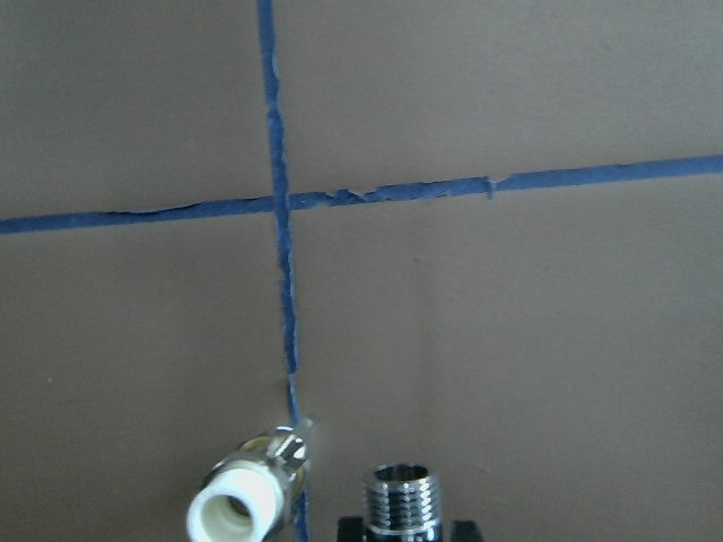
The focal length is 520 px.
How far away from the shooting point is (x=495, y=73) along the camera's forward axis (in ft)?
1.03

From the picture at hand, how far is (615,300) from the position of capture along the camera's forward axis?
0.991 feet

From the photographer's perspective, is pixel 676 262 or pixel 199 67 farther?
pixel 199 67

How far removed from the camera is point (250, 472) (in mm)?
239

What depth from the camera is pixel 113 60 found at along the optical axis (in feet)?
1.10

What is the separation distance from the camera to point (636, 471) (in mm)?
296

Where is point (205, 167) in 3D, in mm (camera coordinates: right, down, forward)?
(-99, -64, 327)

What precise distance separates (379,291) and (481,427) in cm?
9.9

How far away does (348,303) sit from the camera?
31.5 cm

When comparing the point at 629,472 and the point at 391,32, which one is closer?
the point at 629,472

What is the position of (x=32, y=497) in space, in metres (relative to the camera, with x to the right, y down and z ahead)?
(-0.207, 0.143, 0.326)

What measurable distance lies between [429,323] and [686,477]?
167 mm

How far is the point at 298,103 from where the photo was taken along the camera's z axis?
0.32 metres

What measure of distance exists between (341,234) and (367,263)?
2.4 cm

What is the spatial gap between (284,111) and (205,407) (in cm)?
18.9

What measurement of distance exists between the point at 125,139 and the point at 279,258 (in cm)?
12.6

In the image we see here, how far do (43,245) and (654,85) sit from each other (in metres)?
0.39

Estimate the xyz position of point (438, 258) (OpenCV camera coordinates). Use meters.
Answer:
(0.045, -0.007, 0.312)

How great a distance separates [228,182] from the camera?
0.33 m

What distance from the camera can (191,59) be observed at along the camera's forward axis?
332 millimetres

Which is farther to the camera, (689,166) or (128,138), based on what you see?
(128,138)
